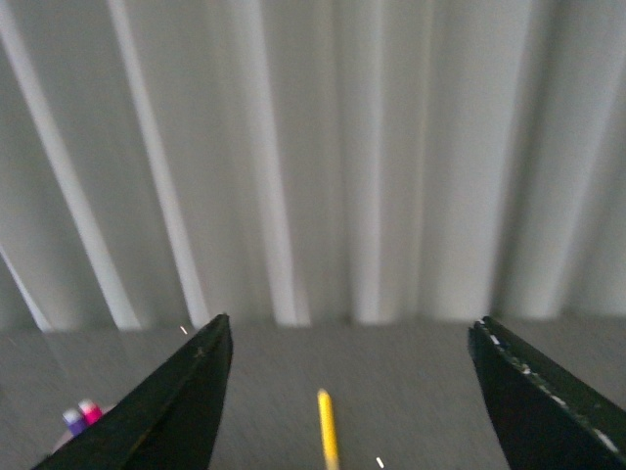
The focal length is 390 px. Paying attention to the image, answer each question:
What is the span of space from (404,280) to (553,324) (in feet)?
0.83

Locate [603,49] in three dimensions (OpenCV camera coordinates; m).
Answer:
(0.357, -0.233, 0.474)

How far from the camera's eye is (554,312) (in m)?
0.67

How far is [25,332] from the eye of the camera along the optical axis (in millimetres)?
726

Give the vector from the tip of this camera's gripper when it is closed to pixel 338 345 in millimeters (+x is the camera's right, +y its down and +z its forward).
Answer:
(34, 151, 541)

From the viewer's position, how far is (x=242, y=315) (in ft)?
2.40

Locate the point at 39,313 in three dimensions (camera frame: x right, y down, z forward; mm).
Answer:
(-493, 133, 695)

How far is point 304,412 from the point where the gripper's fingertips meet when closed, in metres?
0.48

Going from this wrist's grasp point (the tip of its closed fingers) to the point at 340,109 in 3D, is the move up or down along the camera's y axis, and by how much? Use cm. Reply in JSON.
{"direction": "up", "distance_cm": 20.6}

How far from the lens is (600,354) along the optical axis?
578mm

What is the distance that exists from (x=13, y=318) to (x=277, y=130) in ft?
2.06

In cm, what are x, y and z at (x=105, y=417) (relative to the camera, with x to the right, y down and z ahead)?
(-3.5, 3.0, 6.5)

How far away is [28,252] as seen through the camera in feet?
2.11

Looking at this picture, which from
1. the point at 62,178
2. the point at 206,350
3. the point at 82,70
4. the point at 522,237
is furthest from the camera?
the point at 522,237

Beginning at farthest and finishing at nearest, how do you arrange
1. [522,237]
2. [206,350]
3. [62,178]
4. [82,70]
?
[522,237] → [62,178] → [82,70] → [206,350]

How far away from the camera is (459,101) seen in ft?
1.73

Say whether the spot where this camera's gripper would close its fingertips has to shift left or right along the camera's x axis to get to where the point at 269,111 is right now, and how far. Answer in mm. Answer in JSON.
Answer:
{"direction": "left", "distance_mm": 65}

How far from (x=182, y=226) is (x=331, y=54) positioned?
32.8 cm

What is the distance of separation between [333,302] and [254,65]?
0.42 m

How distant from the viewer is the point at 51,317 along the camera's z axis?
27.81 inches

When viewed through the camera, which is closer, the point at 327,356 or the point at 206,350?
the point at 206,350

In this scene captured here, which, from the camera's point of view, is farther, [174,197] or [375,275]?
[375,275]

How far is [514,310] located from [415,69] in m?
0.46

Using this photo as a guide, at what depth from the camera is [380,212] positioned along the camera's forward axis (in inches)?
23.02

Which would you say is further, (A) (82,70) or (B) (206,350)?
(A) (82,70)

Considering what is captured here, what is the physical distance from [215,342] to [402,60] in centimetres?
49.8

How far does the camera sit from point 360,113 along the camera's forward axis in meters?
0.53
